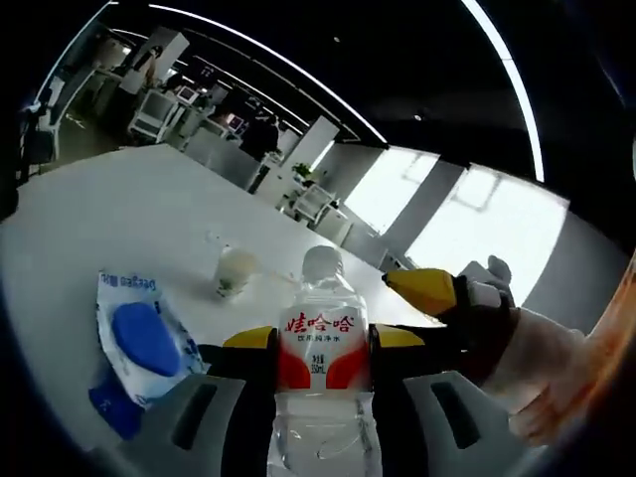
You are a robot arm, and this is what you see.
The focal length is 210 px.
(1) Given the point at x=368, y=226 and the point at x=453, y=213, return the one farther from the camera.
Solution: From the camera's viewpoint, the farther of the point at x=368, y=226 and the point at x=453, y=213 is the point at x=368, y=226.
(2) What's the depth to the point at x=466, y=215 in meters?
Solution: The point at x=466, y=215 has a depth from the camera of 2.32 m.
(3) Find which of the point at x=240, y=78 and the point at x=407, y=221 lies farther from the camera.
Solution: Between the point at x=240, y=78 and the point at x=407, y=221, the one lying at greater depth is the point at x=240, y=78.
(4) What distance is the point at x=371, y=189 from the camera at in meters?
Solution: Along the camera's viewing axis, the point at x=371, y=189 is 4.22 m out.
(5) What's the camera depth reading for the point at x=459, y=119 in meters?
Solution: Along the camera's viewing axis, the point at x=459, y=119 is 2.17 m out.
(6) Estimate the distance that separates the point at x=407, y=221 and the point at x=371, y=189. Give it in meters.
Solution: The distance of the point at x=407, y=221 from the point at x=371, y=189 is about 1.42 m.
(7) Work out how far the point at x=453, y=213 is from the point at x=240, y=78. Give it in meters.
Solution: The estimated distance from the point at x=240, y=78 to the point at x=453, y=213 is 5.68 m.
